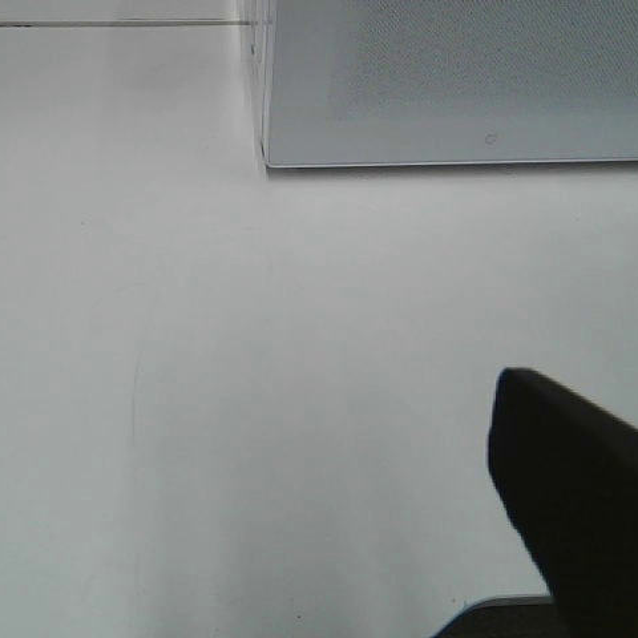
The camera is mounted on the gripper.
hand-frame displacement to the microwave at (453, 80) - 16.1 cm right, 4.5 cm up, 39.5 cm forward
